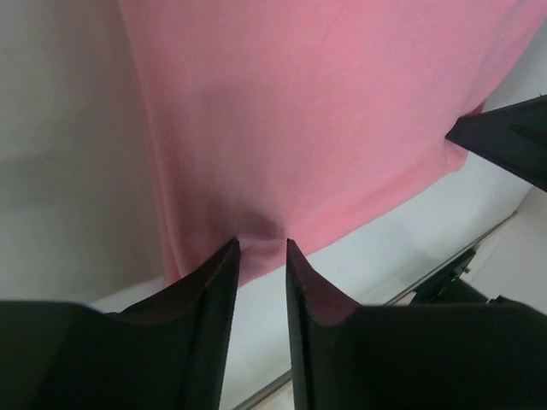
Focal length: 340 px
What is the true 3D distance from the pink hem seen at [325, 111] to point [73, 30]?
9cm
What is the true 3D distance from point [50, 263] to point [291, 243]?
9cm
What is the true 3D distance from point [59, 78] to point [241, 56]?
5cm
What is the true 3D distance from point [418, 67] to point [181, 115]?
12cm
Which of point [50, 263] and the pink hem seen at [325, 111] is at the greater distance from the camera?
The pink hem seen at [325, 111]
